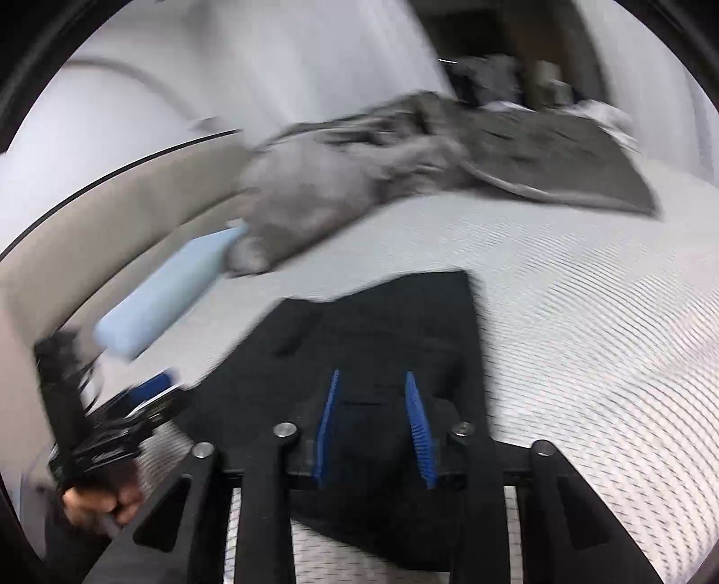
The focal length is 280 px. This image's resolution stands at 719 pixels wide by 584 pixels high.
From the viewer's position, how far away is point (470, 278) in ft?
0.990

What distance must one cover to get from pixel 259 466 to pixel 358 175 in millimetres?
737

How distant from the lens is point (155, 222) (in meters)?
1.004

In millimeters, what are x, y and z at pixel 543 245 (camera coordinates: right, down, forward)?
(254, -95, 334)

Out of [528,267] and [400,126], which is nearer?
[528,267]

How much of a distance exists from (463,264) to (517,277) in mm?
91

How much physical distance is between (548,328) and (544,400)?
81mm

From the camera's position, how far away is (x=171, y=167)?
1090mm

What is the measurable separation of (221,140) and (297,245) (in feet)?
4.922

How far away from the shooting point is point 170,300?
0.683 m

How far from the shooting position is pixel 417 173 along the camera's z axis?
75.8 centimetres

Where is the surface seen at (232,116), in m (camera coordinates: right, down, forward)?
(-1.061, -1.513, 1.557)

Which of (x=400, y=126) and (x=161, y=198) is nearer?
(x=400, y=126)

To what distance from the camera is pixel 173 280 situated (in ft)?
2.388

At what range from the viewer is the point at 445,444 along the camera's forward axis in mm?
73

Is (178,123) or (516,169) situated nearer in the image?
(516,169)

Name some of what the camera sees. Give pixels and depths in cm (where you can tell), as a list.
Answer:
- light blue pillow (166, 296): 68.1 cm
- pants (395, 323)

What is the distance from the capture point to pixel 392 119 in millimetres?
749
